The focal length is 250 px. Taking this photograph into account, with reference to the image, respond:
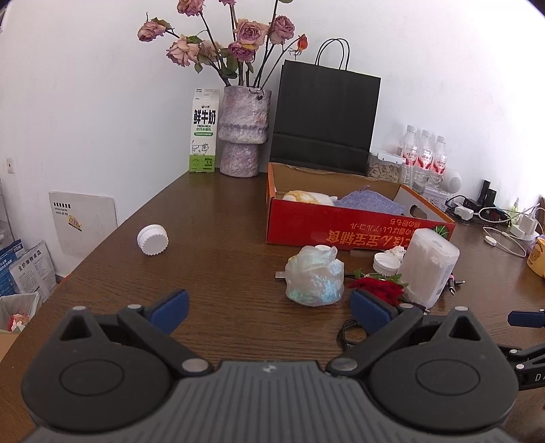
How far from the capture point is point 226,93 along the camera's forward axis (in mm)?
573

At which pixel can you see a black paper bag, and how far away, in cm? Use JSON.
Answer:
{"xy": [325, 117], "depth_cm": 58.6}

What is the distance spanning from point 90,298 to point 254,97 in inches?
21.51

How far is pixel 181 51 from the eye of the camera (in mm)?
422

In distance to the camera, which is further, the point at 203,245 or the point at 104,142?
the point at 104,142

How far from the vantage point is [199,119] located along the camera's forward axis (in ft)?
1.995

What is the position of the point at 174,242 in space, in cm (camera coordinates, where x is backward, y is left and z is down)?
(-34.4, 13.6, 2.0)

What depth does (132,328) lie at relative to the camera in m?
0.073

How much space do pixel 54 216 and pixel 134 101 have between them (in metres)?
0.703

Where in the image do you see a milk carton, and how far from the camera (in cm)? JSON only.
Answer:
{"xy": [203, 131], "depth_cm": 62.5}

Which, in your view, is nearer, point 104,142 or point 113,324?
point 113,324

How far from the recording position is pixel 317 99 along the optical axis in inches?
22.42

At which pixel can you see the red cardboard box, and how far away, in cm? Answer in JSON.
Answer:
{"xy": [357, 229], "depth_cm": 35.7}

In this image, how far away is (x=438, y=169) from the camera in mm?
666

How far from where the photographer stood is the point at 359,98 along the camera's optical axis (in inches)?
21.69

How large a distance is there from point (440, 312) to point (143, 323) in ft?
1.076

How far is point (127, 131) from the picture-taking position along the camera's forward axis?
72.0cm

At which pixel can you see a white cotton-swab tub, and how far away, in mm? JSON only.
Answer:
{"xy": [427, 267], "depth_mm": 250}

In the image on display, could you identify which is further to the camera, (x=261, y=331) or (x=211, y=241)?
(x=211, y=241)

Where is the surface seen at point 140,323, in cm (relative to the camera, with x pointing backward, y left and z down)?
(-7.7, 4.6, 3.4)

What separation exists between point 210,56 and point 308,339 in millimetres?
659
